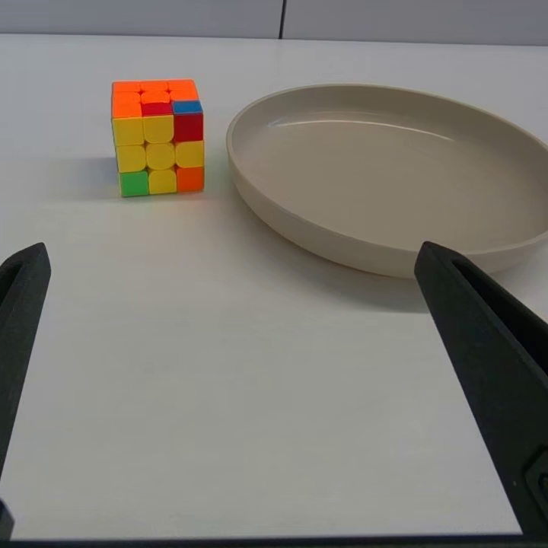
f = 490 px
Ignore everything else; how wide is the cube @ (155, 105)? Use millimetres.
Maybe 55 millimetres.

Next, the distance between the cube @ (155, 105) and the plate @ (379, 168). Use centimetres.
I'd say 16.3 centimetres.

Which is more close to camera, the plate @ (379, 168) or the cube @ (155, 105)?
The cube, it seems.

